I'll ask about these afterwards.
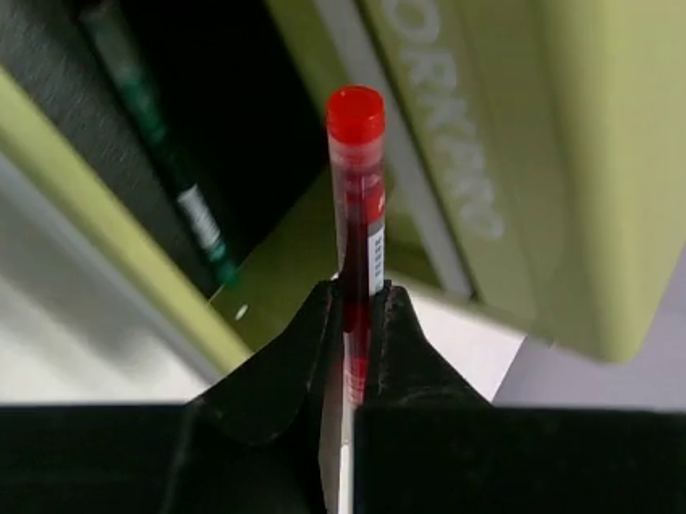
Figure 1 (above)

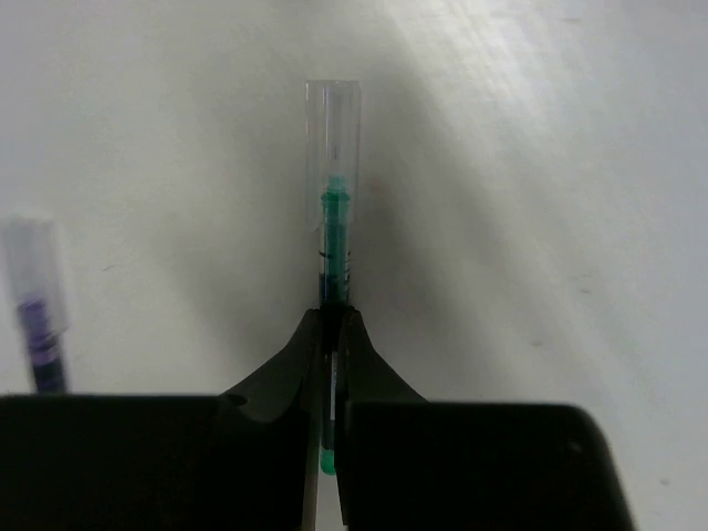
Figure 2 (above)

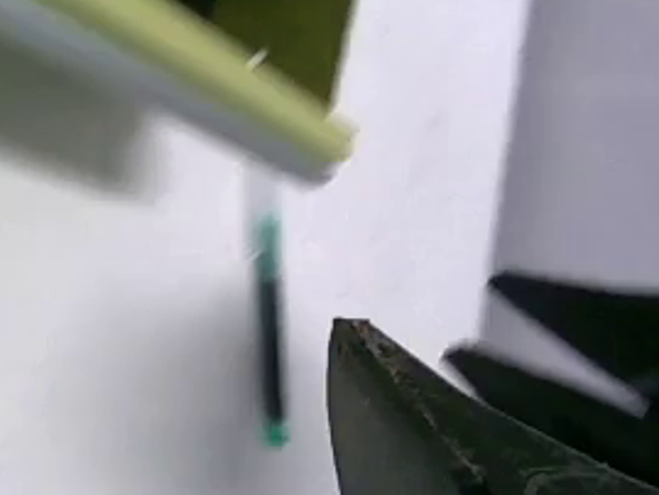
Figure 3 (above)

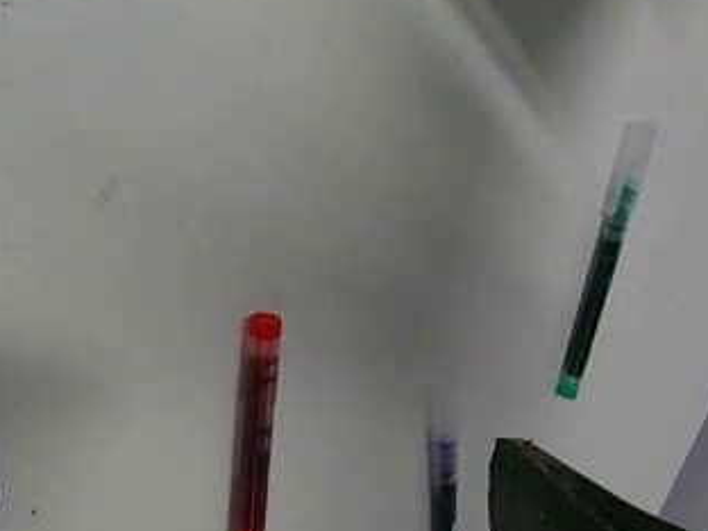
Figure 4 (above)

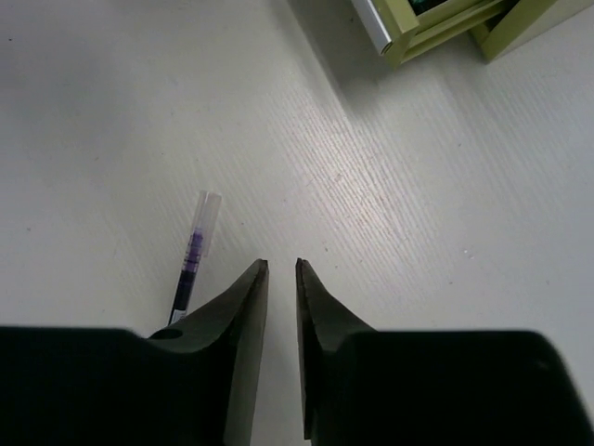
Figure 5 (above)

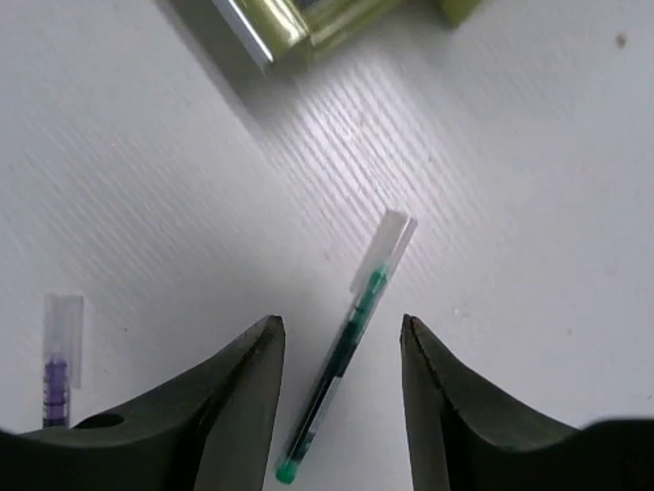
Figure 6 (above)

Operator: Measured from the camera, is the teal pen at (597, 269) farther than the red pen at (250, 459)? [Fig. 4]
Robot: Yes
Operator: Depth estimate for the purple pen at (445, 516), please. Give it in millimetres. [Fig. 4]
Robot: The camera is 401 mm from the purple pen at (445, 516).
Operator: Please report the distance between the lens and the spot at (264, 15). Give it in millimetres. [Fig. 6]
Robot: Roughly 164 mm from the viewpoint.
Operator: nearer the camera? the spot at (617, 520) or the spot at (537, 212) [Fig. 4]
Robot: That's the spot at (617, 520).
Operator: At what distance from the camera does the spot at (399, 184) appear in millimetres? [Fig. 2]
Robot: Roughly 132 mm.
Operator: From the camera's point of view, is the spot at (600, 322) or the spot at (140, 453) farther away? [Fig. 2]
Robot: The spot at (600, 322) is more distant.
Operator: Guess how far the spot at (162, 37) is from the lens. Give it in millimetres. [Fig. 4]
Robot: Close to 207 mm.
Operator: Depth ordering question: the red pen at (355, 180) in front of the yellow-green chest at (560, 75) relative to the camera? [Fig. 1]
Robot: Yes
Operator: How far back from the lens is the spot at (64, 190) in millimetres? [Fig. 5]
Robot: 258 mm, roughly.
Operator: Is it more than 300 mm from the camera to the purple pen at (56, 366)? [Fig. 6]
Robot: No
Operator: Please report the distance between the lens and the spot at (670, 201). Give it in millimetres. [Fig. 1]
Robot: 232 mm.
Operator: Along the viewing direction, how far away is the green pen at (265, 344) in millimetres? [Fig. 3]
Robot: About 442 mm.
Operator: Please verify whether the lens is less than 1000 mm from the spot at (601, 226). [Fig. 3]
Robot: Yes
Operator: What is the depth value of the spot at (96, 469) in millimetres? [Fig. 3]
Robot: Around 339 mm.
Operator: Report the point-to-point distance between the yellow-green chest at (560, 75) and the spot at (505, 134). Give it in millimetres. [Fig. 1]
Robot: Straight line: 29 mm.
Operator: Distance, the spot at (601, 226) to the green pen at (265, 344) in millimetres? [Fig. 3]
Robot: About 414 mm.
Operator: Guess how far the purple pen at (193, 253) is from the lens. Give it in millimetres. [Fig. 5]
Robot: Roughly 252 mm from the viewpoint.
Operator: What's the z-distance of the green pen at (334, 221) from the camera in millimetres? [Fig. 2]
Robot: About 131 mm.
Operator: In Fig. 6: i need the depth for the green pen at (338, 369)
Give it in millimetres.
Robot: Estimated at 247 mm.
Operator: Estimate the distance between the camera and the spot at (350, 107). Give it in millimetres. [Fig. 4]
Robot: The camera is 267 mm from the spot at (350, 107).
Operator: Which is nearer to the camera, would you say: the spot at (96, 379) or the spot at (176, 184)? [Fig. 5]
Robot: The spot at (96, 379) is nearer.
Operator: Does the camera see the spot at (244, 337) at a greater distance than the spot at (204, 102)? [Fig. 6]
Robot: No
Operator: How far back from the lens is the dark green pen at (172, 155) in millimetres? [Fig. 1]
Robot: 271 mm from the camera.
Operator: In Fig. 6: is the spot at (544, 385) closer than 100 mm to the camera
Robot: No
